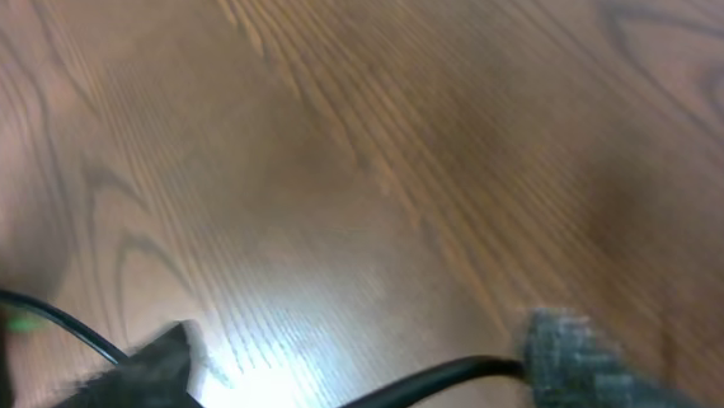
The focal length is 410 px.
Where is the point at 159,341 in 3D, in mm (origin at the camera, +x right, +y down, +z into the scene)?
(-40, 27, 80)

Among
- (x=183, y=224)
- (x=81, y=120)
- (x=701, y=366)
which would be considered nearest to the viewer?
(x=701, y=366)

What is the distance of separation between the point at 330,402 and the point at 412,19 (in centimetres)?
35.0

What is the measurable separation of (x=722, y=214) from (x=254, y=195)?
35.7 cm

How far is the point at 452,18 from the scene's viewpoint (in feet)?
1.297

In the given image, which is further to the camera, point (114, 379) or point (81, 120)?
point (81, 120)

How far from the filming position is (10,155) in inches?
18.38

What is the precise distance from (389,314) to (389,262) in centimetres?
4.0

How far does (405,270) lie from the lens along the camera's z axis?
12.69 inches

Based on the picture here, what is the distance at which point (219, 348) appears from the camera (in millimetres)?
332

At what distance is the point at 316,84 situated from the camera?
404 mm

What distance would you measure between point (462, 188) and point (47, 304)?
403 millimetres

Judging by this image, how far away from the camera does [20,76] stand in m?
0.513

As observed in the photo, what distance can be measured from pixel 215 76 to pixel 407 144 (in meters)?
0.227

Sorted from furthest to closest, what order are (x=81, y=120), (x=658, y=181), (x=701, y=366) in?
(x=81, y=120)
(x=658, y=181)
(x=701, y=366)

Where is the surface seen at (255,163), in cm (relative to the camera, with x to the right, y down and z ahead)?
(-10.0, -3.8, 38.8)

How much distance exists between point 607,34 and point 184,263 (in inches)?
16.44

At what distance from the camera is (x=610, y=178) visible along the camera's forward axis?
12.33 inches

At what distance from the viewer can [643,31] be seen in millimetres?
348

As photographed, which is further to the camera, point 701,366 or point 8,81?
point 8,81

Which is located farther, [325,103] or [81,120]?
[81,120]

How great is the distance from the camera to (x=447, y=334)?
0.300m

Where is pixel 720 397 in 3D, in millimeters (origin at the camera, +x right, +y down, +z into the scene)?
(218, 117, 255)
